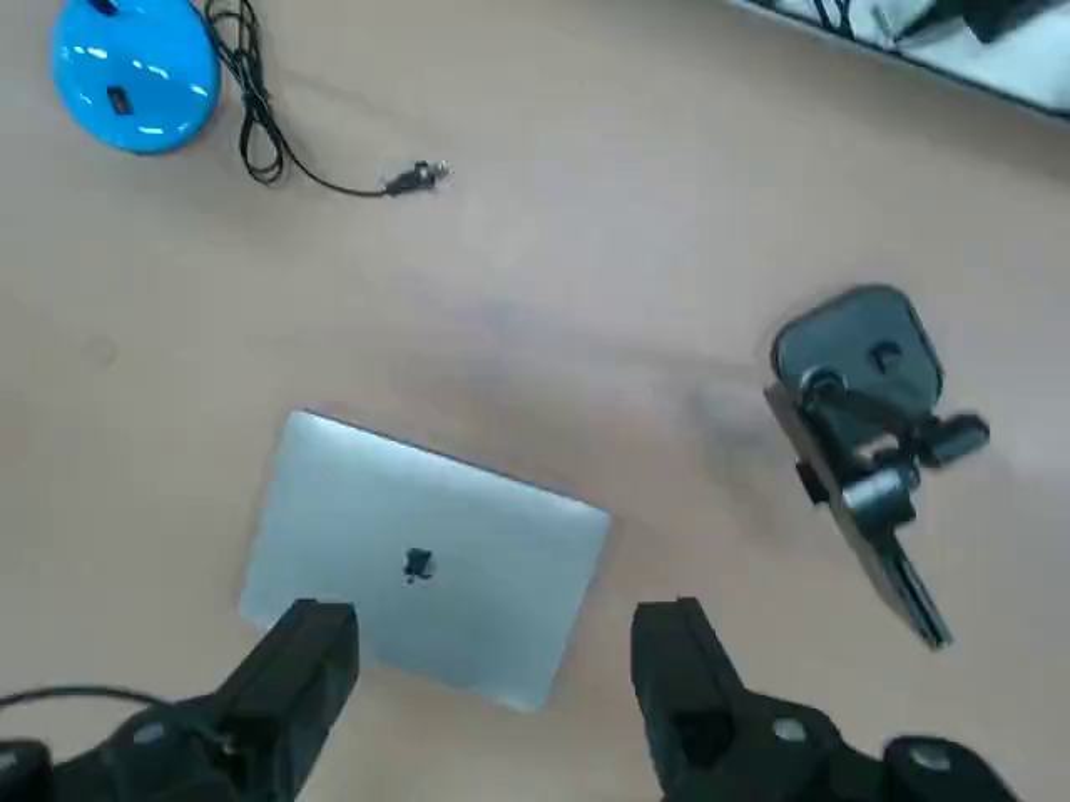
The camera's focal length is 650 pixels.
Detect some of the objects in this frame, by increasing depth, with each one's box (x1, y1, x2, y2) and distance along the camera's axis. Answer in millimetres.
blue round device: [52, 0, 221, 154]; 538 mm
black coiled cable: [204, 0, 448, 199]; 539 mm
silver laptop: [239, 411, 610, 710]; 596 mm

